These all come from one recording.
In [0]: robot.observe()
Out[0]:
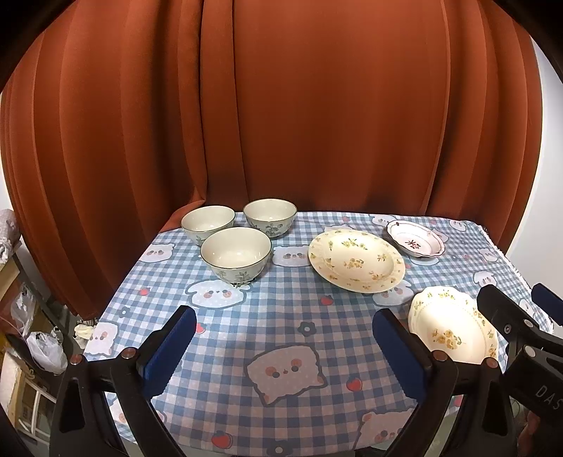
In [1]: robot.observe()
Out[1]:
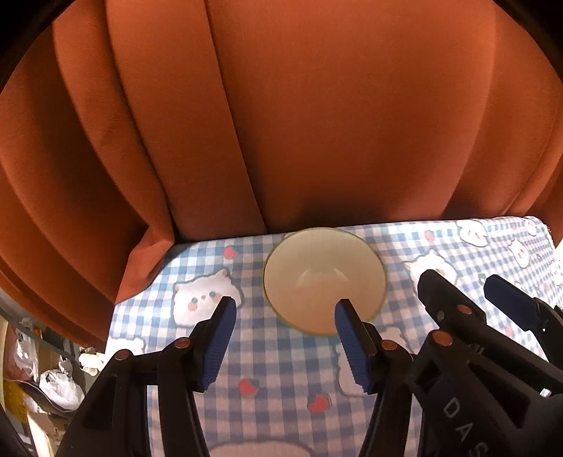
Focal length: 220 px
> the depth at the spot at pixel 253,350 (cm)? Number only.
23
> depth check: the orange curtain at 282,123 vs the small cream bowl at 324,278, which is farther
small cream bowl
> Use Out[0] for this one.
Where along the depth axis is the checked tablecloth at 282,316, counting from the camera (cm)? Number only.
34
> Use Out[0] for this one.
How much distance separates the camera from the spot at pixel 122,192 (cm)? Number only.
49
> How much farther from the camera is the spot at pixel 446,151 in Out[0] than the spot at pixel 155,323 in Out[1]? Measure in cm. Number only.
28
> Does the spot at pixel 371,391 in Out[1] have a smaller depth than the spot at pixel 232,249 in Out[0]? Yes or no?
Yes
